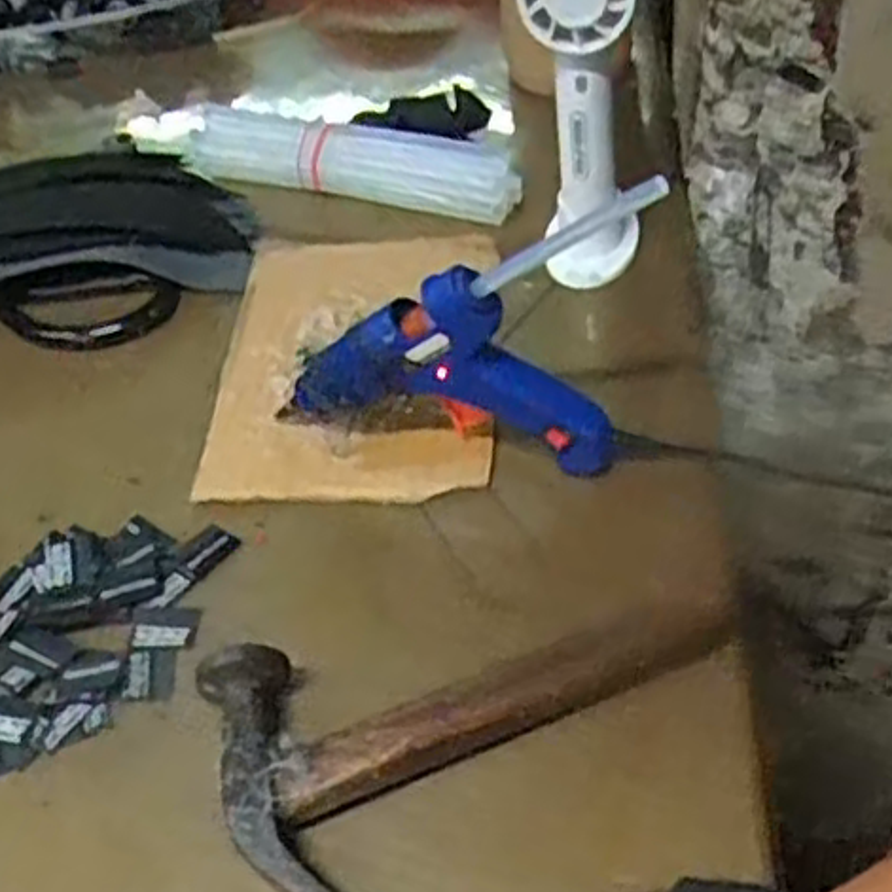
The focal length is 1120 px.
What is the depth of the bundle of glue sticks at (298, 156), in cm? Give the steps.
Edge pixels: (127, 123), (521, 191)
Actual size ≈ 22.0 cm
Size in pixels = √((521 - 127)² + (191 - 123)²) = 400 px
Depth = focal length · actual size / size in pixels = 1120 · 22.0 / 400 = 61.6 cm
